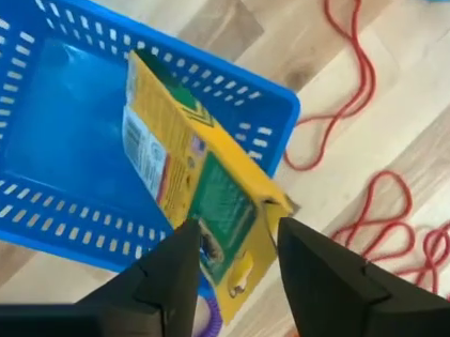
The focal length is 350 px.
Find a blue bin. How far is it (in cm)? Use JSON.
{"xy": [27, 179], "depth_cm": 20.4}
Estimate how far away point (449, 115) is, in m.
0.260
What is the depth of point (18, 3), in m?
0.156
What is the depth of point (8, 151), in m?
0.198
